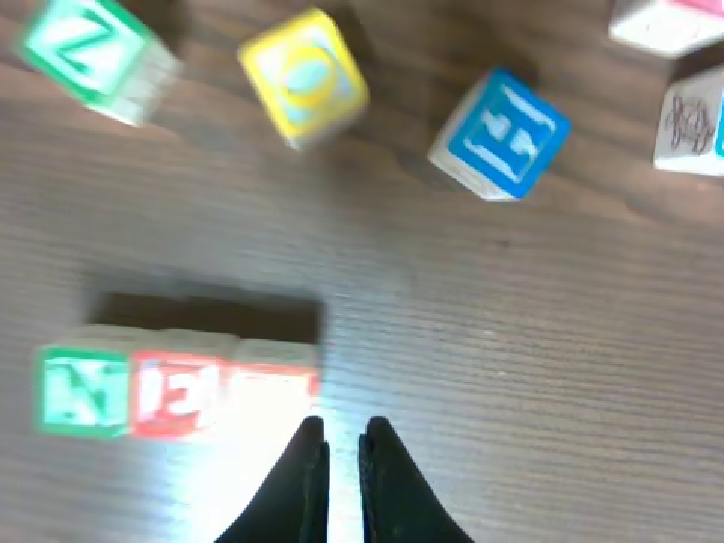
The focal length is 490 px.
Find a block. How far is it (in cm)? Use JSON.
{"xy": [297, 61], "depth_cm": 15.0}
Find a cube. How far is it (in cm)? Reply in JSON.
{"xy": [89, 46], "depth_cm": 14.8}
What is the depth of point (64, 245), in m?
0.18
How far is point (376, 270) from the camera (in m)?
0.19
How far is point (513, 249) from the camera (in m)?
0.19
